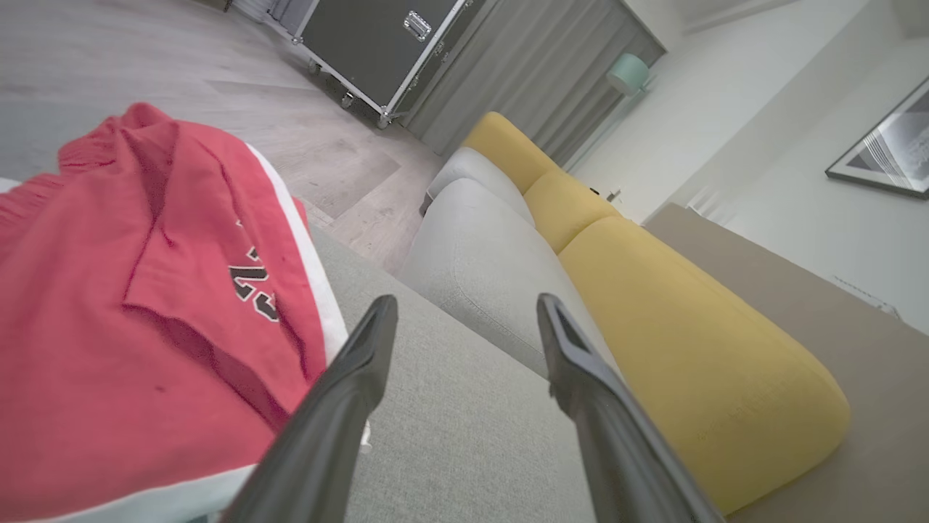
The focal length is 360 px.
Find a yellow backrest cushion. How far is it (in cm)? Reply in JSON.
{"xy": [740, 396], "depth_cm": 69.8}
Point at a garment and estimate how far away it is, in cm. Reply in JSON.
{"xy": [172, 327], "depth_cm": 13.1}
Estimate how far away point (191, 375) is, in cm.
12.9
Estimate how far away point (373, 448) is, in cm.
22.4
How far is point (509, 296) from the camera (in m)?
0.707
